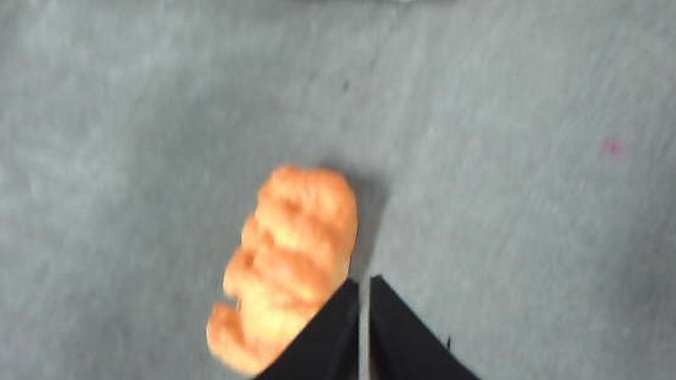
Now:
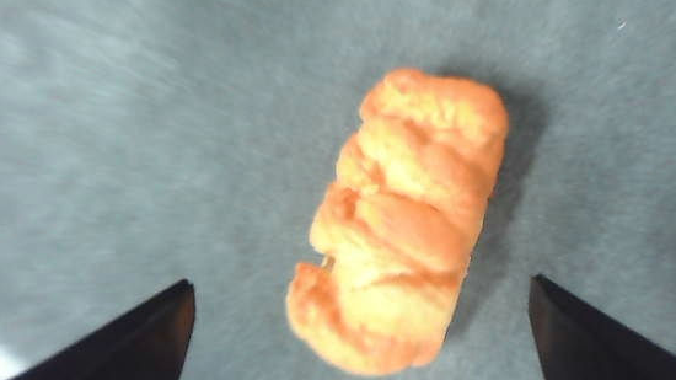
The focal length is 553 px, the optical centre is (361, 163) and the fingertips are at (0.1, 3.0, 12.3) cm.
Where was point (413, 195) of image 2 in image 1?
[290, 249]
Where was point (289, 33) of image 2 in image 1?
[212, 149]
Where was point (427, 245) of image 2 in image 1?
[299, 280]
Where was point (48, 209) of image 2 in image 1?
[25, 295]
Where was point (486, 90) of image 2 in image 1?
[338, 177]
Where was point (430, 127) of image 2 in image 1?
[301, 203]
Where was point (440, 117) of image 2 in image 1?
[307, 196]
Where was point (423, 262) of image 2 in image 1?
[297, 292]
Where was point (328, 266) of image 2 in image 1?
[239, 309]
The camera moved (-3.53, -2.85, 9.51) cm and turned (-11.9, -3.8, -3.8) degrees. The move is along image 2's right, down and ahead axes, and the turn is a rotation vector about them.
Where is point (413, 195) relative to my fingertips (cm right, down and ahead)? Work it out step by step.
Same point in image 1: (290, 249)
Lens distortion: small
Without the rotation = (290, 249) rotated by (11.9, 3.8, 3.8) degrees = (326, 130)
Disparity in x = 326 - 413 = -87 px
Pixels from centre = 326 - 361 = -35 px
Depth = (focal length · move right - pixels from centre · move ahead) / disparity = (553 · (-3.53) - (-35) · 9.51) / (-87) = (-1952.09 - (-332.85)) / (-87) = -1619.24 / (-87) = 18.6 cm
Right of the camera = (x - centre x) · depth / focal length = (413 - 361) · 18.6 / 553 = 1.7 cm
Down from the camera = (y - centre y) · depth / focal length = (195 - 163) · 18.6 / 553 = 1.1 cm
From the fingertips = (right, down, depth) - fingertips = (1.7, 1.1, 18.6) - (0.1, 3.0, 12.3) = (1.6, -1.9, 6.3) cm
Would the fingertips close on that exact spot? no
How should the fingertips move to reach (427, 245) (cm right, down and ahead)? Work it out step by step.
Same point in image 1: (299, 280)
Lens distortion: small
Without the rotation = (299, 280) rotated by (11.9, 3.8, 3.8) degrees = (333, 160)
Disparity in x = 333 - 427 = -94 px
Pixels from centre = 333 - 361 = -28 px
Depth = (focal length · move right - pixels from centre · move ahead) / disparity = (553 · (-3.53) - (-28) · 9.51) / (-94) = (-1952.09 - (-266.28)) / (-94) = -1685.81 / (-94) = 17.9 cm
Right of the camera = (x - centre x) · depth / focal length = (427 - 361) · 17.9 / 553 = 2.1 cm
Down from the camera = (y - centre y) · depth / focal length = (245 - 163) · 17.9 / 553 = 2.7 cm
From the fingertips = (right, down, depth) - fingertips = (2.1, 2.7, 17.9) - (0.1, 3.0, 12.3) = (2.0, -0.3, 5.6) cm
Would the fingertips close on that exact spot? no
